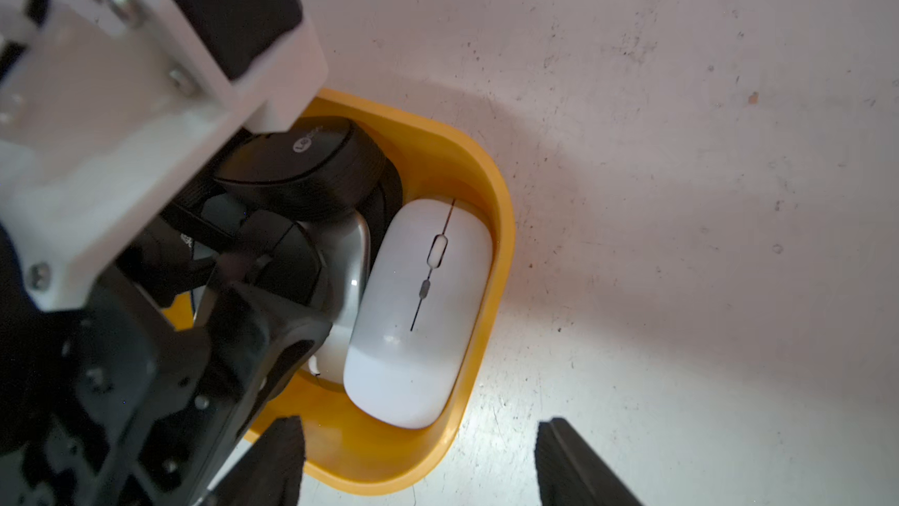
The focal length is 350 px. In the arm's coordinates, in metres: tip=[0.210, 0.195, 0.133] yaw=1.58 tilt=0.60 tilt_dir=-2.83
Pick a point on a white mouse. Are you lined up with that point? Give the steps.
White mouse: pixel (427, 281)
Going straight down, the gripper lands at: (461, 371)
Gap right in the image ~ -0.018 m
Gap up in the image ~ 0.040 m
Image right, in the arm's axes = (cos(yaw), sin(yaw)) = (cos(1.58), sin(1.58)) = (-0.009, 1.000)
Image up, in the arm's axes = (-sin(yaw), cos(yaw)) = (-1.000, -0.009)
Move = gap right * image right + gap up * image up = -0.018 * (-0.009, 1.000) + 0.040 * (-1.000, -0.009) = (-0.040, -0.018) m
New position = tip + move = (0.210, 0.195) + (-0.040, -0.018) = (0.170, 0.177) m
Distance to move = sqrt((-0.040)**2 + (-0.018)**2) = 0.044 m
Lined up (within 0.02 m)? 0.044 >= 0.02, so no
